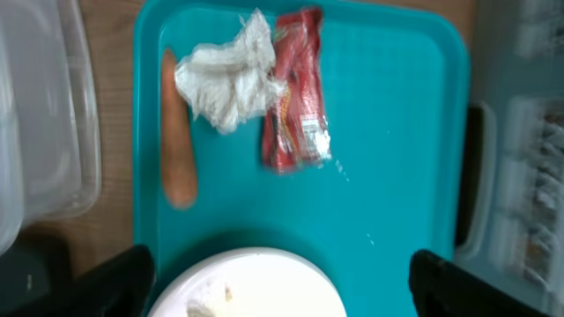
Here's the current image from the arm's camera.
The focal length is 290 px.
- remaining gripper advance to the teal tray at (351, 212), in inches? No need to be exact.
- Approximately 6 inches.
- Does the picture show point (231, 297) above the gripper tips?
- No.
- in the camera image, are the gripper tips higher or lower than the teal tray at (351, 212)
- The gripper tips are lower in the camera image.
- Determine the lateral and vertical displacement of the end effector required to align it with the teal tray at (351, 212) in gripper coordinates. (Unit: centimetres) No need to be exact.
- Move 7 centimetres to the right and 10 centimetres down.
